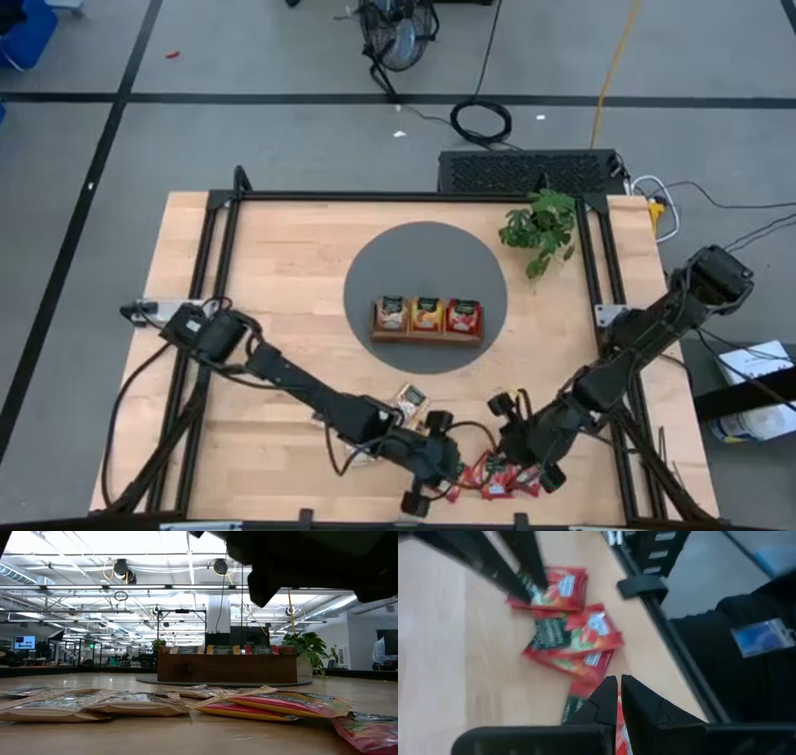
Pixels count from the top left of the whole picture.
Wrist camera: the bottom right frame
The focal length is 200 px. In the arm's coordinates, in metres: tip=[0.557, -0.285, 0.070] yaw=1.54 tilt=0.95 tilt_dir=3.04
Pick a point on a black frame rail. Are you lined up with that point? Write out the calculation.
Black frame rail: at (671, 643)
Going straight down, the gripper lands at: (603, 712)
Gap right in the image: about 0.070 m
Gap up in the image: about 0.070 m
Image right, in the arm's axes = (cos(yaw), sin(yaw)) = (cos(1.54), sin(1.54)) = (0.031, 1.000)
Image up, in the arm's axes = (-sin(yaw), cos(yaw)) = (-1.000, 0.031)
Move = gap right * image right + gap up * image up = 0.070 * (0.031, 1.000) + 0.070 * (-1.000, 0.031) = (-0.068, 0.072) m
Target = tip + move = (0.557, -0.285) + (-0.068, 0.072) = (0.489, -0.213) m
Distance to move = sqrt((-0.068)^2 + 0.072^2) = 0.099 m
Lined up (within 0.02 m)? 0.099 >= 0.02, so no
